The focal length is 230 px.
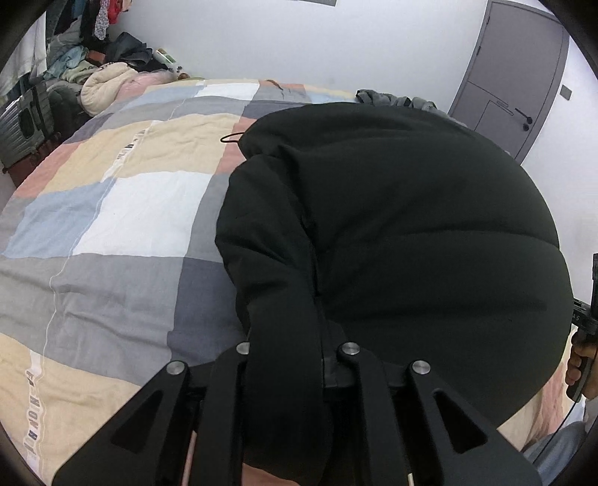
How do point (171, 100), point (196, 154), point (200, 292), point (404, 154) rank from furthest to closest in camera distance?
point (171, 100)
point (196, 154)
point (200, 292)
point (404, 154)

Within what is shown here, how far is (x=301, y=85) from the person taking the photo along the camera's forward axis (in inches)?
27.02

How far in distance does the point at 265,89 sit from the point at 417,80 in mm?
1517

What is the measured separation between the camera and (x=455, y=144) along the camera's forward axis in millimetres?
128

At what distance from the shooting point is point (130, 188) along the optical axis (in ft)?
0.856

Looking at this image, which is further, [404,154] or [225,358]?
[404,154]

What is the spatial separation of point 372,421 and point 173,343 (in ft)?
0.587

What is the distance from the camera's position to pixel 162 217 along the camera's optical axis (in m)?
0.238

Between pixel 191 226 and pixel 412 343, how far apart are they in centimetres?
23.3

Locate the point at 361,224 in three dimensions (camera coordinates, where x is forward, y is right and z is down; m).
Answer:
(0.136, 0.040, -0.013)

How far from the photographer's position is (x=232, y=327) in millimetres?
185

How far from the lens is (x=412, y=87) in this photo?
4.433ft

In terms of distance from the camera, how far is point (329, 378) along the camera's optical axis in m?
0.065

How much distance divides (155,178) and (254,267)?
0.276m

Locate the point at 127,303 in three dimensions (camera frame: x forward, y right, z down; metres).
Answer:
(0.172, -0.161, 0.055)

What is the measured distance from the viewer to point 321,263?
0.141 metres

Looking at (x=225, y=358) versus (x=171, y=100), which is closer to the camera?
(x=225, y=358)
